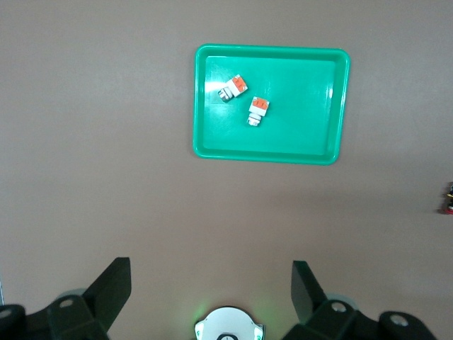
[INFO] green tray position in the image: column 269, row 158
